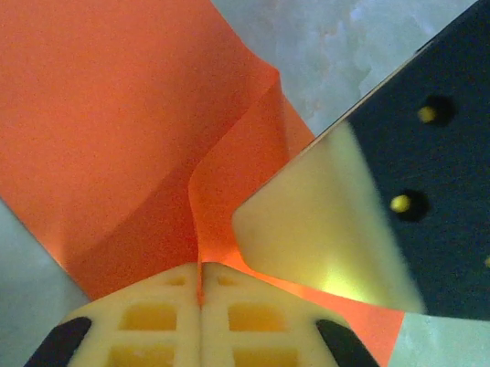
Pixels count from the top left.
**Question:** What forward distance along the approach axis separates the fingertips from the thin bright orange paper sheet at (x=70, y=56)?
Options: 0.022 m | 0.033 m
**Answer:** 0.033 m

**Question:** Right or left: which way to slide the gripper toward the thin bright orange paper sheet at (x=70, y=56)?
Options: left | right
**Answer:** left

